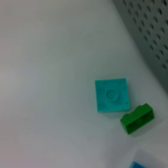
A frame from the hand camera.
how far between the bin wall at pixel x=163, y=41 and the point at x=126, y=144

10 centimeters

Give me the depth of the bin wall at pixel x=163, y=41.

17 centimeters

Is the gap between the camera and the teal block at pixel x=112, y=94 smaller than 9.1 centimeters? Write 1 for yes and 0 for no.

0

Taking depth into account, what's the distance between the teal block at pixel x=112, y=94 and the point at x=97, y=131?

4 centimeters

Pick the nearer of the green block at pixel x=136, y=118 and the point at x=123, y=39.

the green block at pixel x=136, y=118

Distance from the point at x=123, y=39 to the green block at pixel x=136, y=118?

9 centimeters

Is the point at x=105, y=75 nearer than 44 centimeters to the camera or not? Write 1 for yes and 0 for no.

1

